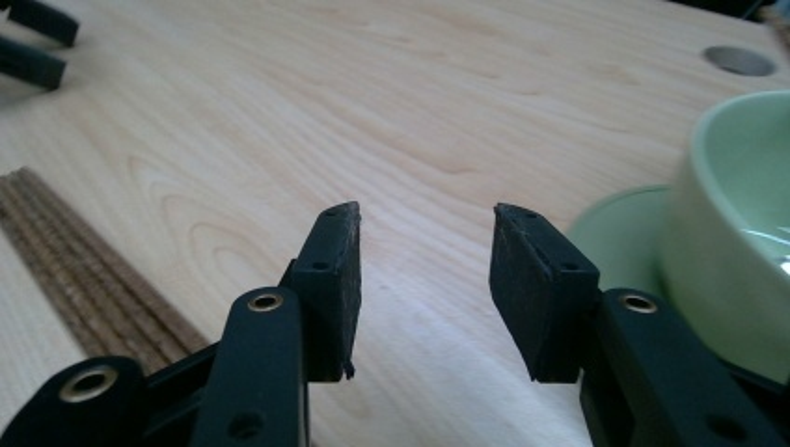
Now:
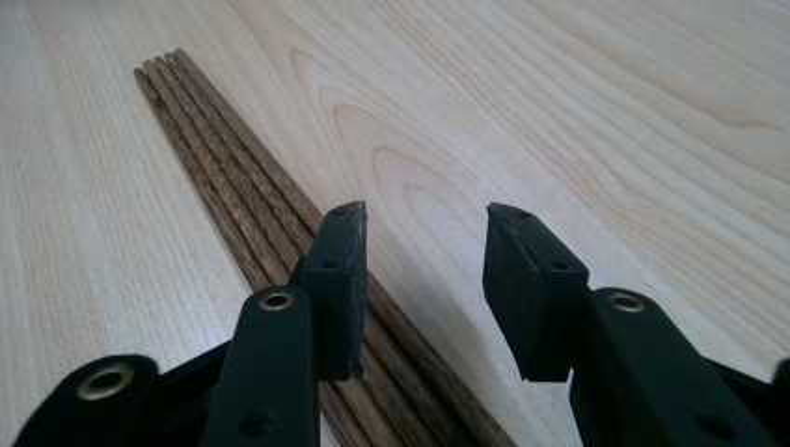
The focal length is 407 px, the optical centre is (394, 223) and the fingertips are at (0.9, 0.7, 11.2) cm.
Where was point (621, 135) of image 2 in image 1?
[376, 189]
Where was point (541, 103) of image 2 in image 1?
[322, 175]
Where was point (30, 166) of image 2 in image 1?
out of view
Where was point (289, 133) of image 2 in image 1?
[123, 222]
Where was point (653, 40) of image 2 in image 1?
[404, 121]
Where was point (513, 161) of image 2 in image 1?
[298, 218]
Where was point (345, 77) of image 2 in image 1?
[173, 173]
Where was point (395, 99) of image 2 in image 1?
[212, 185]
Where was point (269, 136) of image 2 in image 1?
[105, 228]
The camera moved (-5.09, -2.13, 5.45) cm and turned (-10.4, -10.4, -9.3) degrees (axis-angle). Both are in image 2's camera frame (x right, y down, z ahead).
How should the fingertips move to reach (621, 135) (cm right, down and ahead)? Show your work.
Match in image 1: (376, 189)
Lens distortion: small
Without the rotation = (376, 189) rotated by (10.4, 10.4, 9.3) degrees = (463, 116)
Parallax in x = 463 - 621 = -158 px
Pixels from centre = 463 - 394 = 69 px
Depth = (focal length × move right - pixels from centre × move ahead) / parallax = (407 × (-5.09) - 69 × 5.45) / (-158) = (-2071.63 - 376.05) / (-158) = -2447.68 / (-158) = 15.5 cm
Right of the camera = (x - centre x) × depth / focal length = (621 - 394) × 15.5 / 407 = 8.6 cm
Down from the camera = (y - centre y) × depth / focal length = (135 - 223) × 15.5 / 407 = -3.4 cm
From the fingertips = (right, down, depth) - fingertips = (8.6, -3.4, 15.5) - (0.9, 0.7, 11.2) = (7.7, -4.1, 4.3) cm
Between the fingers? no
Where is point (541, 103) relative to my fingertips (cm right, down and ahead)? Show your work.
Match in image 1: (322, 175)
Lens distortion: small
Without the rotation = (322, 175) rotated by (10.4, 10.4, 9.3) degrees = (410, 94)
Parallax in x = 410 - 541 = -131 px
Pixels from centre = 410 - 394 = 16 px
Depth = (focal length × move right - pixels from centre × move ahead) / parallax = (407 × (-5.09) - 16 × 5.45) / (-131) = (-2071.63 - 87.2) / (-131) = -2158.83 / (-131) = 16.5 cm
Right of the camera = (x - centre x) × depth / focal length = (541 - 394) × 16.5 / 407 = 6.0 cm
Down from the camera = (y - centre y) × depth / focal length = (103 - 223) × 16.5 / 407 = -4.9 cm
From the fingertips = (right, down, depth) - fingertips = (6.0, -4.9, 16.5) - (0.9, 0.7, 11.2) = (5.1, -5.6, 5.3) cm
Between the fingers? no
